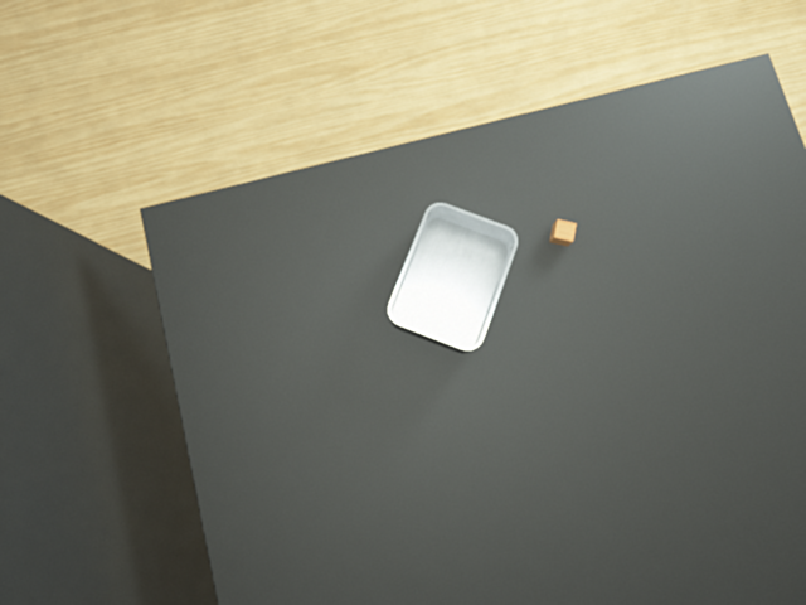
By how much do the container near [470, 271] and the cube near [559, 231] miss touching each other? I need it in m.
Roughly 0.056m
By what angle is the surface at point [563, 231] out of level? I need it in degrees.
Roughly 1°
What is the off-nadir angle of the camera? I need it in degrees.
Roughly 9°
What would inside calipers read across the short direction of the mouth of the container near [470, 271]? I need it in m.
Roughly 0.119m
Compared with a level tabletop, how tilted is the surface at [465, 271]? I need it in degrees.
Roughly 0°
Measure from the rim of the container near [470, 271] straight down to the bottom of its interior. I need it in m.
Roughly 0.055m
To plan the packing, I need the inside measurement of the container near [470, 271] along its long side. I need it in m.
Roughly 0.162m
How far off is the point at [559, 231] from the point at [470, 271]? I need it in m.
Roughly 0.131m
